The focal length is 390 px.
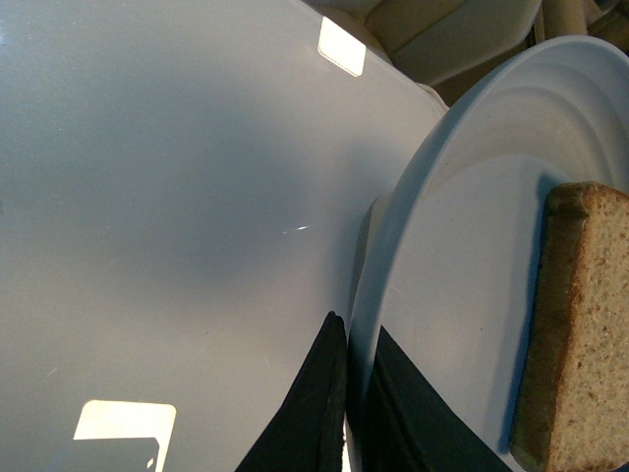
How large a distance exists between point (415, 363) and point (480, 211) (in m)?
0.056

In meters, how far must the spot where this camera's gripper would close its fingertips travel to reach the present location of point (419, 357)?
0.035

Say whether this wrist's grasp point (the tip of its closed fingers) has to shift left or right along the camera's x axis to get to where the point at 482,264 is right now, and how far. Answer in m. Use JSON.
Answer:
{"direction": "right", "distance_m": 0.050}

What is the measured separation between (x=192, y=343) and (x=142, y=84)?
243 millimetres

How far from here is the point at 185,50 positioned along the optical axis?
1.286ft

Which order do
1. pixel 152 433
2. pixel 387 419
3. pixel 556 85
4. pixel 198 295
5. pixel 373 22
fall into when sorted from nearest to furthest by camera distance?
pixel 387 419 < pixel 556 85 < pixel 152 433 < pixel 198 295 < pixel 373 22

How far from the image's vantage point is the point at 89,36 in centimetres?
34.0

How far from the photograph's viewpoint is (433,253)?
0.122m

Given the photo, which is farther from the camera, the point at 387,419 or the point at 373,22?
the point at 373,22

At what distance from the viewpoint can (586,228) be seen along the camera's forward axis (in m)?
0.144

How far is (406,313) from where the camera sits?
0.117 metres

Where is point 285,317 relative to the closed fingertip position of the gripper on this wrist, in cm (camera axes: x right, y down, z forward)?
(-3.9, 5.7, 30.9)

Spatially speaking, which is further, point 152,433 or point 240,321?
point 240,321

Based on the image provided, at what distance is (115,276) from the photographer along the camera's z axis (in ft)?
1.056

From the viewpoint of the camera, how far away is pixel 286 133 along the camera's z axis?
0.450 metres

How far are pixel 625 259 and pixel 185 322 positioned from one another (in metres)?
0.315

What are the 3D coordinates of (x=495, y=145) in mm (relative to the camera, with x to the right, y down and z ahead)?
(63, -34, 136)

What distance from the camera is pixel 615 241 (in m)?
0.149

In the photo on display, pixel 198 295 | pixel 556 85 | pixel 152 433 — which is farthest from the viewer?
pixel 198 295

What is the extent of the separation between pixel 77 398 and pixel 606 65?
36.9 cm

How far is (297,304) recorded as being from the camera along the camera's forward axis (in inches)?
16.59

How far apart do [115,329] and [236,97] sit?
0.854ft

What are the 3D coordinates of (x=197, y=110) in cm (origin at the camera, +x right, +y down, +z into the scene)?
(-11.7, -13.1, 39.0)

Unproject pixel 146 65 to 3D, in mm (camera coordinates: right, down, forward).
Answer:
(-158, -166, 366)

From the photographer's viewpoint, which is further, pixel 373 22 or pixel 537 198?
pixel 373 22

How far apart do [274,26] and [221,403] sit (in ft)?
1.380

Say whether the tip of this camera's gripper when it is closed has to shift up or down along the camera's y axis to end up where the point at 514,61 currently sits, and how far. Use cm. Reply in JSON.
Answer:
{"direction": "up", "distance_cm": 6.8}
